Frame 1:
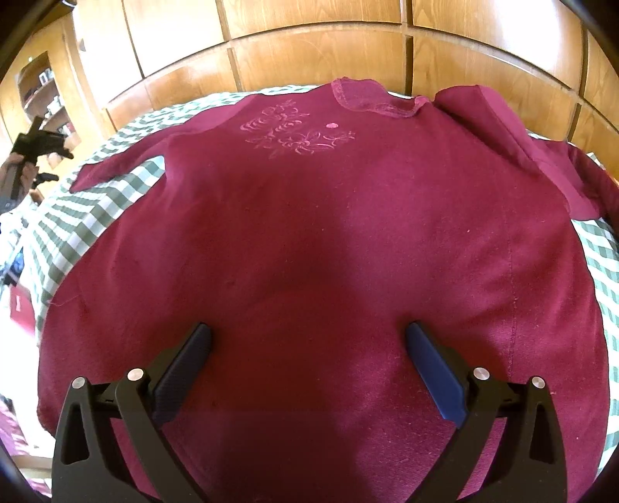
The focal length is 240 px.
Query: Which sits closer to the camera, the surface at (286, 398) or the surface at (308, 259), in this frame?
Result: That would be the surface at (286, 398).
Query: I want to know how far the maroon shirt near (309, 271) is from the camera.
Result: Depth: 0.117 metres.
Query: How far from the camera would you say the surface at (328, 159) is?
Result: The depth is 0.168 metres.
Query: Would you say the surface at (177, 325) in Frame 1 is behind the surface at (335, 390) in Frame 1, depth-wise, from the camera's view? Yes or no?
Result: yes
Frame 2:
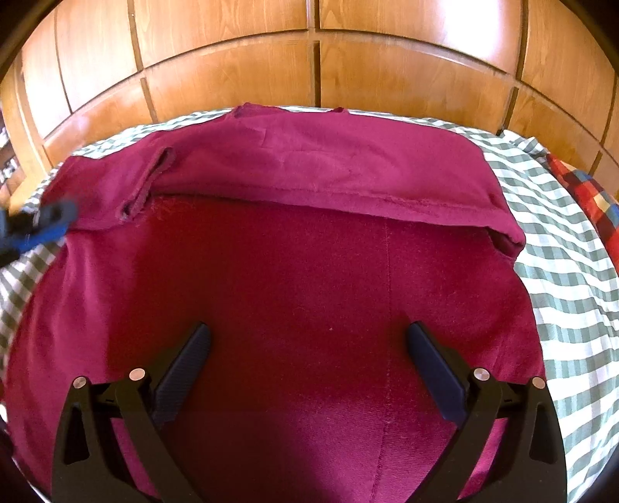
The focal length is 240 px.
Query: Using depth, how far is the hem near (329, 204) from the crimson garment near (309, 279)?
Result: Straight line: 0.053 metres.
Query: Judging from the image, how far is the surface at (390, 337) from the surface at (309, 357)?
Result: Best guess: 0.040 metres.
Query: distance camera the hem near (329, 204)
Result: It's roughly 0.151 metres from the lens.
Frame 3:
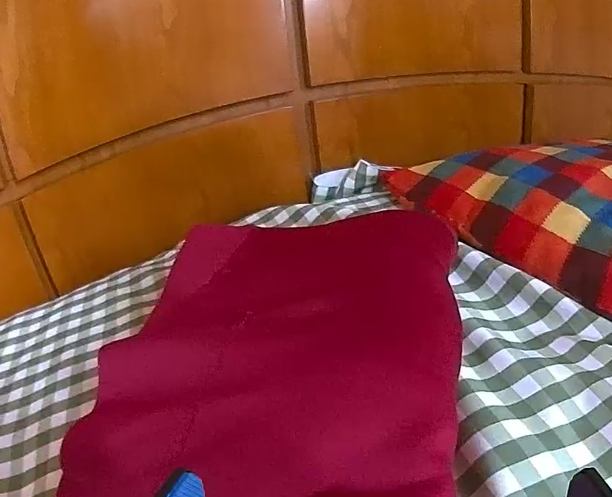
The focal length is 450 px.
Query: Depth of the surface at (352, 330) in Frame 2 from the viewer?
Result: It's 0.110 metres away.
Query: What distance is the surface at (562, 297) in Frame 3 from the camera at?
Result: About 0.308 metres.
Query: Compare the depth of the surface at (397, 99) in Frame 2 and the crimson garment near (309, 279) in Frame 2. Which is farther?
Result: Farther: the surface at (397, 99) in Frame 2
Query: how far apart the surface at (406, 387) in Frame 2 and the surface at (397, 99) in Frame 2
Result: I get 0.450 metres.
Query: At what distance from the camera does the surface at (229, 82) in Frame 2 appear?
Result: About 0.361 metres from the camera.
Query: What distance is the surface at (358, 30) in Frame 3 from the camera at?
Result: Maybe 0.568 metres.
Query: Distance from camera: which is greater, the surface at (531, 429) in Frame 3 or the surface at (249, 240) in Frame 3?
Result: Probably the surface at (249, 240) in Frame 3.
